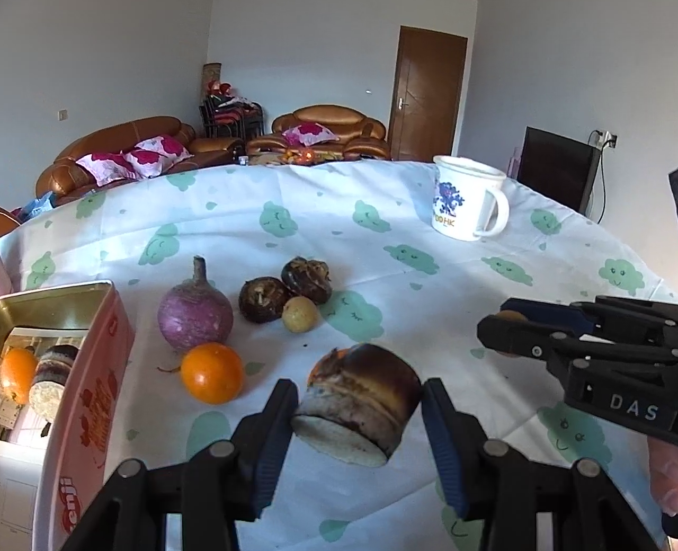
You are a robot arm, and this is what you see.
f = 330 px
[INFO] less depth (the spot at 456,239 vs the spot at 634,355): The spot at 634,355
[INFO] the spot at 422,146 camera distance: 4.015 m
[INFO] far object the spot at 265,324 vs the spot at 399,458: The spot at 265,324
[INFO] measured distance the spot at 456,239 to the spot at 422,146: 4.106 m
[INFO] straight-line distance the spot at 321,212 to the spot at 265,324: 0.219 m
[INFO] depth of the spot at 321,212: 0.416 m
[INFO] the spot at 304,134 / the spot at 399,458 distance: 3.489 m
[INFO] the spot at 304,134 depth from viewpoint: 3.217 m
